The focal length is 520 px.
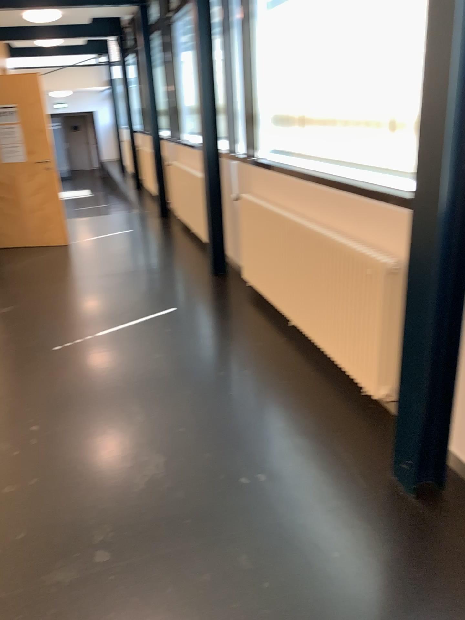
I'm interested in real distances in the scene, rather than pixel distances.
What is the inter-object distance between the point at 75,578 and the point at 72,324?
95.7 inches

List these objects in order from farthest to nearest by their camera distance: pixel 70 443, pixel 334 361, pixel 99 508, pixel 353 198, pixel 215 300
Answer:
pixel 215 300 > pixel 334 361 > pixel 353 198 > pixel 70 443 > pixel 99 508

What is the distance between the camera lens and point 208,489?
88.2 inches

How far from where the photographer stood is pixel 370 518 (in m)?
2.04

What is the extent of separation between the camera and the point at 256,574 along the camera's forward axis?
6.00ft

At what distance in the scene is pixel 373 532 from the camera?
1.97 meters

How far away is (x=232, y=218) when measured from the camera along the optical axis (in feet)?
16.4

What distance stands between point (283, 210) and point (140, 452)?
6.85 feet

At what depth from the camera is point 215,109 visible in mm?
4703

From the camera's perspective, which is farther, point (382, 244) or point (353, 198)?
point (353, 198)

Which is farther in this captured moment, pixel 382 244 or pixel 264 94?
pixel 264 94

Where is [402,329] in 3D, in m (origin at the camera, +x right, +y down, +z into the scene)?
(0.79, 0.12, 2.40)

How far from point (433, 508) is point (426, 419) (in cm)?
36

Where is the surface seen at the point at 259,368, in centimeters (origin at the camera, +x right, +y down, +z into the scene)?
(17, 41, 323)

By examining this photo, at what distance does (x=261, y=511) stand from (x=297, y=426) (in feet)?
2.03

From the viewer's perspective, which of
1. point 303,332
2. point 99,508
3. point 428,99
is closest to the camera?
point 428,99

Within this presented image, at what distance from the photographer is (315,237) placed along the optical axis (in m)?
3.32

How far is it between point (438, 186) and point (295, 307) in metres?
2.17

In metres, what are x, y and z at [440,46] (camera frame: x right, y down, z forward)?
(0.66, -0.81, 1.64)

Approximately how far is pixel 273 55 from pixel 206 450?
3485mm

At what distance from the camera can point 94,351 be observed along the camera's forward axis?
3568 mm

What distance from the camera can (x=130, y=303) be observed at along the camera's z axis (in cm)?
442

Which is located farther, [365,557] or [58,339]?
[58,339]
